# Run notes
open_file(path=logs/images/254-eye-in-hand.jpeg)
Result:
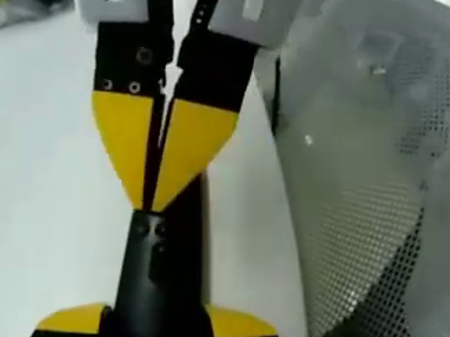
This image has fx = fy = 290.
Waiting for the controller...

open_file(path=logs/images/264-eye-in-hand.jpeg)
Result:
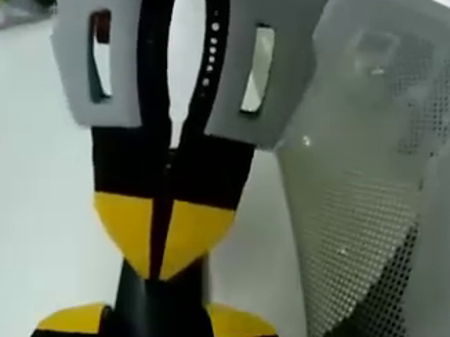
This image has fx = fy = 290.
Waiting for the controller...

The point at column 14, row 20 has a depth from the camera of 0.457 metres.
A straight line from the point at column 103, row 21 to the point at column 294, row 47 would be 0.054 metres long.
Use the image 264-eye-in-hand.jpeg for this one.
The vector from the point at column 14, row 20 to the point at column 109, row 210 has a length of 0.647 metres.
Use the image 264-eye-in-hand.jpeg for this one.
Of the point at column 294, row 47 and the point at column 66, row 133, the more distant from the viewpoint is the point at column 66, row 133.
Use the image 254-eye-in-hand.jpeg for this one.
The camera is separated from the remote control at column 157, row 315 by 0.111 metres.
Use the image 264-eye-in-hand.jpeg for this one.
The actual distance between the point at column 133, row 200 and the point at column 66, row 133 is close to 0.158 metres.
